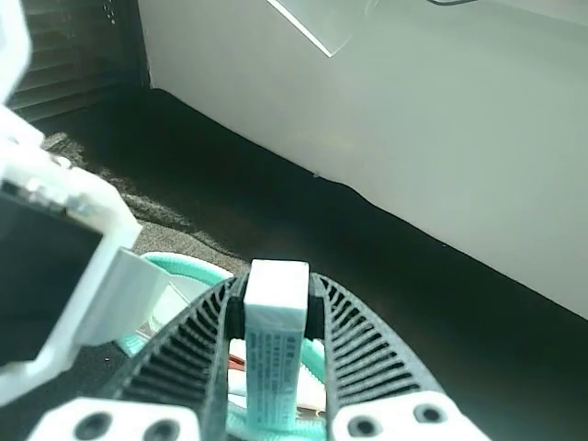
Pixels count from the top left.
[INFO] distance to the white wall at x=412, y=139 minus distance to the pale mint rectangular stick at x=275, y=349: 30.0 cm.
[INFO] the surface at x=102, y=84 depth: 66.8 cm.
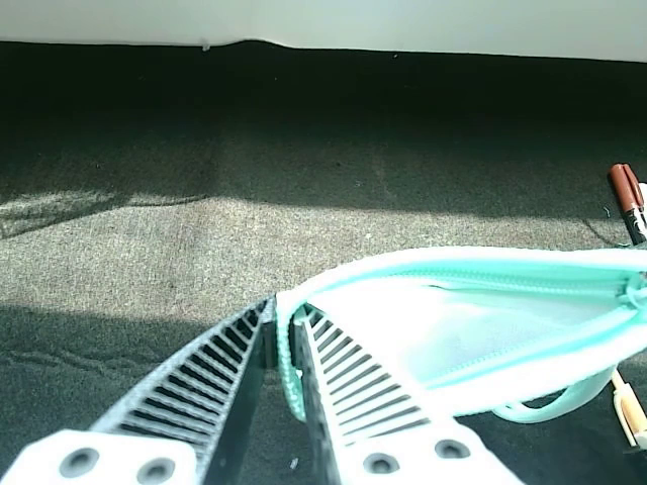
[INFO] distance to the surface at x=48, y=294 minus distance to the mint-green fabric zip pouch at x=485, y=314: 14.3 cm.
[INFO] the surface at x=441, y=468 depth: 7.5 cm.
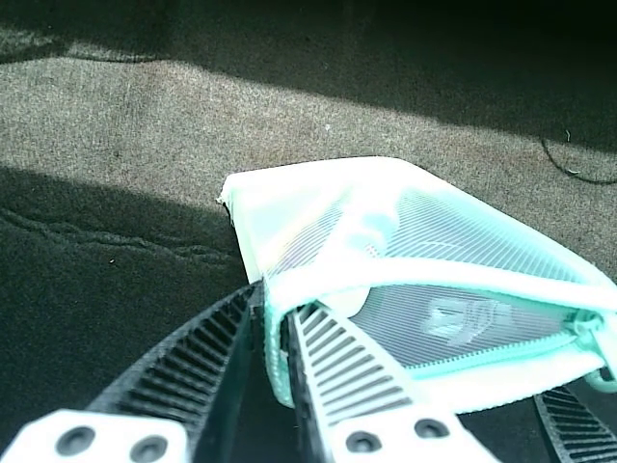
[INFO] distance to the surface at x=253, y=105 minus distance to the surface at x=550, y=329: 7.5 cm.
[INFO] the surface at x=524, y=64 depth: 21.6 cm.
